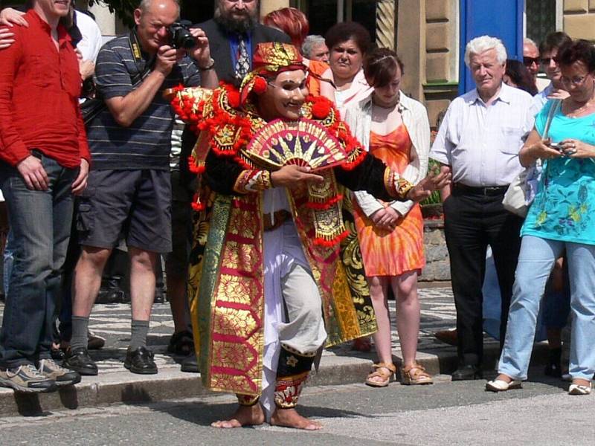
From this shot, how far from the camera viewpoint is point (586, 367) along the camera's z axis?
60.1ft

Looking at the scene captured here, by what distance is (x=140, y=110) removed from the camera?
17250 mm

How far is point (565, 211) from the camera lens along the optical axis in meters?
18.3

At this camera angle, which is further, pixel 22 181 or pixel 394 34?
pixel 394 34

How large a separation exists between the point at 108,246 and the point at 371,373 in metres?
2.53

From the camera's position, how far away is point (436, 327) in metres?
23.9

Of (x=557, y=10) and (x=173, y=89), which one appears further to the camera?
(x=557, y=10)

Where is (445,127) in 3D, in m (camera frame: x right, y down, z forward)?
(0.93, -0.61, 19.77)

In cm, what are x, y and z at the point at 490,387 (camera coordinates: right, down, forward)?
(114, 98, 1848)

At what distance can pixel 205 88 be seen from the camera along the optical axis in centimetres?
1734

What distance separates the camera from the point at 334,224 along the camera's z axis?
1552 centimetres

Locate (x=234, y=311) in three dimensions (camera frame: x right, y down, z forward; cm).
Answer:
(-31, 43, 1532)

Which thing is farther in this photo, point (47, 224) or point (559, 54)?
point (559, 54)

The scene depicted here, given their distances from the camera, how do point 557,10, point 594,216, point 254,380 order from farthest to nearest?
point 557,10, point 594,216, point 254,380

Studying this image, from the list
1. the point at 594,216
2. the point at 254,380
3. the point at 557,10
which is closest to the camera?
the point at 254,380

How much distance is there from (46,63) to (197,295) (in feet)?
4.67

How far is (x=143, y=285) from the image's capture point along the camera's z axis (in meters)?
17.7

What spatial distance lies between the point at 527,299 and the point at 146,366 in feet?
7.98

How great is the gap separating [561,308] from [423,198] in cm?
515

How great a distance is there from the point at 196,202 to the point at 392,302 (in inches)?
470

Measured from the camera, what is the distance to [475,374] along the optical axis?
19828 mm

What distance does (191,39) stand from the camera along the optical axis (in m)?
16.9

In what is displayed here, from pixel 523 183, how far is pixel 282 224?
3.47m
